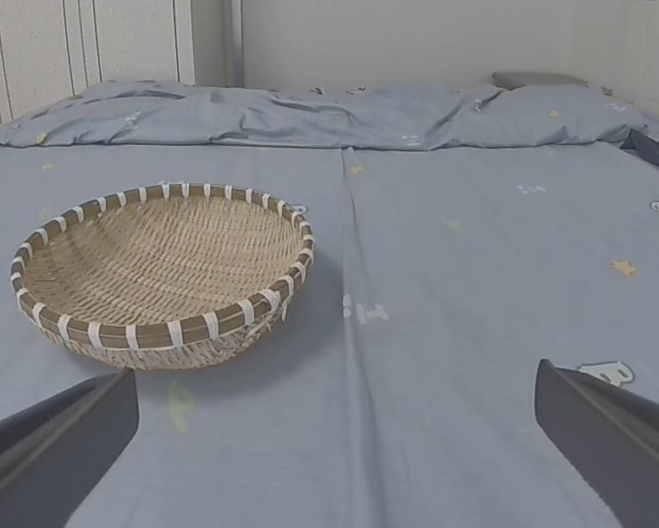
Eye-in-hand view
<question>Estimate depth: the spot at pixel (616, 64).</question>
<answer>54.6 inches</answer>
<question>Of the spot at pixel (5, 134) and the spot at pixel (268, 36), is the latter farther from the camera?</question>
<answer>yes</answer>
<question>How far does the spot at pixel (562, 497) lie from the point of view of this shot?</question>
<answer>10.4 inches</answer>
<question>Work out how far the spot at pixel (611, 45) is from the camera's viewpoint.</question>
<answer>55.7 inches</answer>
<question>Please determine how far apart the spot at pixel (268, 36) and the spot at pixel (616, 64) are.</question>
<answer>56.9 inches</answer>
<question>What's the camera depth reading for the spot at pixel (235, 500)?</question>
<answer>10.7 inches</answer>
<question>Range to the spot at pixel (197, 349)?</question>
<answer>12.3 inches</answer>
<question>Quick check: how far is the spot at pixel (611, 45) from the spot at pixel (197, 349)?</question>
<answer>74.0 inches</answer>
